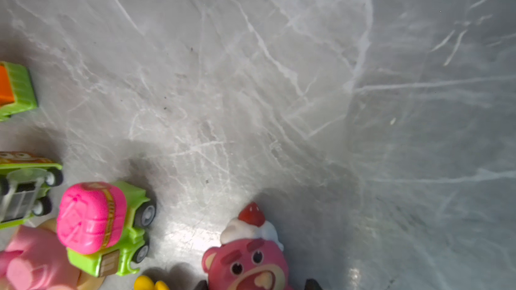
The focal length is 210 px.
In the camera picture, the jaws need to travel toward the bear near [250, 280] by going up.
